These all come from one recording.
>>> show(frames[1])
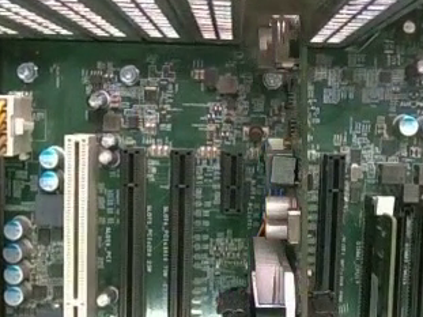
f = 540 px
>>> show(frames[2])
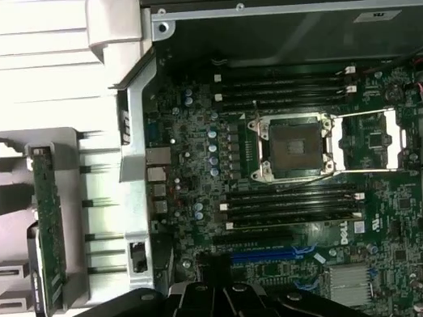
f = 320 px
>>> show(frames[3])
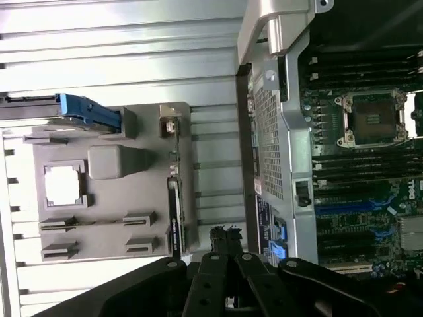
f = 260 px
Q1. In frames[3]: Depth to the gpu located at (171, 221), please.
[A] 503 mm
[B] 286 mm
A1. [B] 286 mm

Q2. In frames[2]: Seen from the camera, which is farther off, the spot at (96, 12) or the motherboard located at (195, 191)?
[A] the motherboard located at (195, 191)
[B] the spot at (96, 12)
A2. [A] the motherboard located at (195, 191)

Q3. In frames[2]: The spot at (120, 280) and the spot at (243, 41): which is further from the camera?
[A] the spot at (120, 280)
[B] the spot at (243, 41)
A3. [A] the spot at (120, 280)

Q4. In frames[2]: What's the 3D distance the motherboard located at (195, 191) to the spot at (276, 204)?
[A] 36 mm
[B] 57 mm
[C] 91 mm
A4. [C] 91 mm

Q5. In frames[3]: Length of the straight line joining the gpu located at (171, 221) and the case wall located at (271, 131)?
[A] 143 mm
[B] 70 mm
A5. [A] 143 mm

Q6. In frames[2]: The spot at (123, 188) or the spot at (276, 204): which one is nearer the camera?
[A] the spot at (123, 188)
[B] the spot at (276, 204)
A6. [A] the spot at (123, 188)

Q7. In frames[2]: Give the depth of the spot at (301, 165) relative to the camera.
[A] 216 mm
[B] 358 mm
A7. [B] 358 mm

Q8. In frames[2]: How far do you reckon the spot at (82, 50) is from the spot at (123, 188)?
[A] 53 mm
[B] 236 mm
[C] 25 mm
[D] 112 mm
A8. [B] 236 mm

